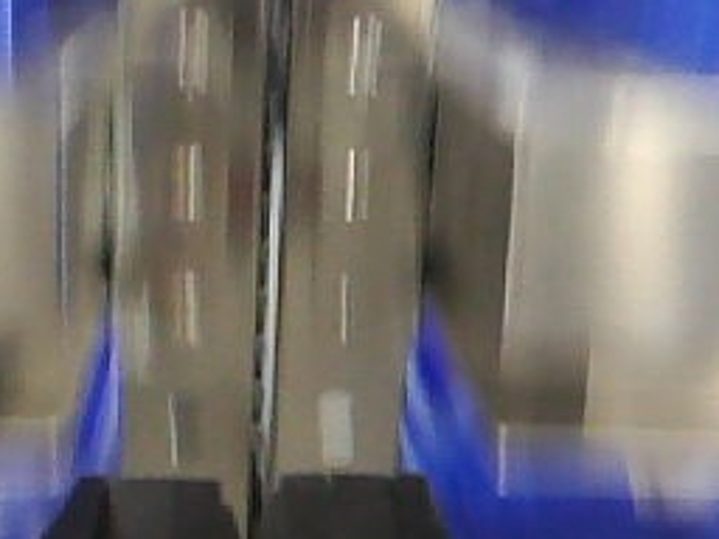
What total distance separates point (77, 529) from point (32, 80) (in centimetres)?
26.9

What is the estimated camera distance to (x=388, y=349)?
43.3cm

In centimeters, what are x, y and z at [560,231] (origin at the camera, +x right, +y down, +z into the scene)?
(5.1, -1.0, 35.9)

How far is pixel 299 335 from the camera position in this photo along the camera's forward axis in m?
0.450

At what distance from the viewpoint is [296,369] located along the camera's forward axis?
17.84 inches

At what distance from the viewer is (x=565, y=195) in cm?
35.6

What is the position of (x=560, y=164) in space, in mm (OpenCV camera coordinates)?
(50, -26, 353)

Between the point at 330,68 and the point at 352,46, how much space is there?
1.1 cm

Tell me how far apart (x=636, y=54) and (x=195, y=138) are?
0.162 meters

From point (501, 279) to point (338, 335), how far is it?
0.275 ft

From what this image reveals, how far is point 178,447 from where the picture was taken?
0.513 metres

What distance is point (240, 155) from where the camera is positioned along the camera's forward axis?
0.473 meters

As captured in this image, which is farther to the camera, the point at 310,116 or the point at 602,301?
the point at 310,116

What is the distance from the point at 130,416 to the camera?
50.4cm

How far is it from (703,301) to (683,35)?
6.17 inches

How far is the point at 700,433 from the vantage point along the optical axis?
0.375m

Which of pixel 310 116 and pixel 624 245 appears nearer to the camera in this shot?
pixel 624 245

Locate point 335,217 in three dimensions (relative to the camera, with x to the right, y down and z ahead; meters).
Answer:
(-0.007, -0.016, 0.437)

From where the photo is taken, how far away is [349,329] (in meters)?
0.441

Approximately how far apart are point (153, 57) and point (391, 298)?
0.111 metres

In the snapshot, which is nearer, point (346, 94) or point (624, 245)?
point (624, 245)
